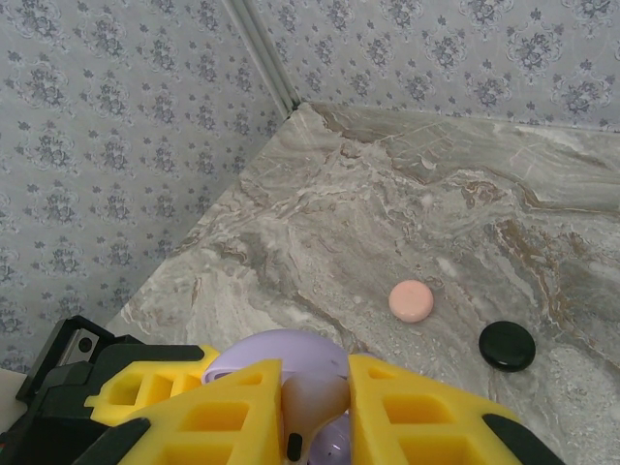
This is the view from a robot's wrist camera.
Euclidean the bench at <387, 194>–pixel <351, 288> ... 15.8 cm
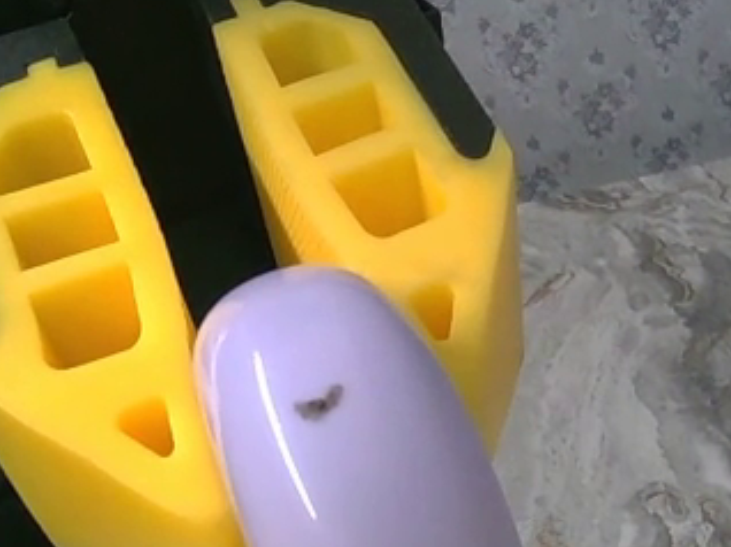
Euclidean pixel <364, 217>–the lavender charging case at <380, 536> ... 4.6 cm
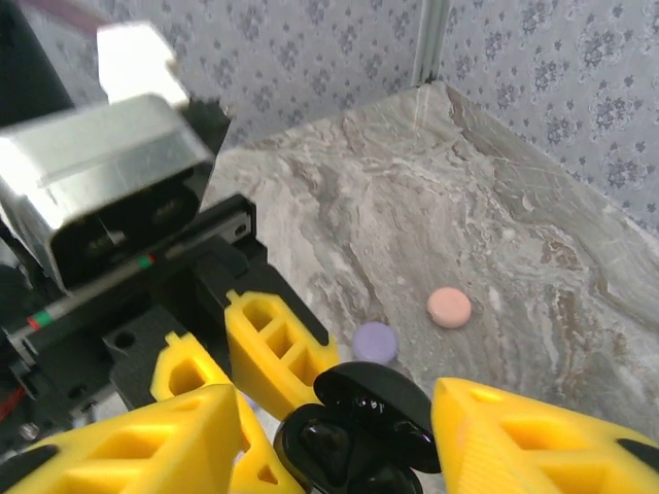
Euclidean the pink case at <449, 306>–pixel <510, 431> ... 40.4 cm
